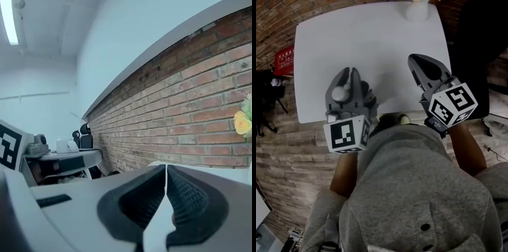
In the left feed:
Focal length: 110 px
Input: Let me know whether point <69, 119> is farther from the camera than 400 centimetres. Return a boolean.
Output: false
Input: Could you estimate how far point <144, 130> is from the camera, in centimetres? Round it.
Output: about 85 centimetres
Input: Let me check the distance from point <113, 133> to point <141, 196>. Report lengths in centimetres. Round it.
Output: about 139 centimetres
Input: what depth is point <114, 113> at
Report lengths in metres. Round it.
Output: about 1.31 metres
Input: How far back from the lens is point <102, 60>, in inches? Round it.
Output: about 41 inches
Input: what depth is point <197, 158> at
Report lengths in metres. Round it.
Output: about 0.49 metres
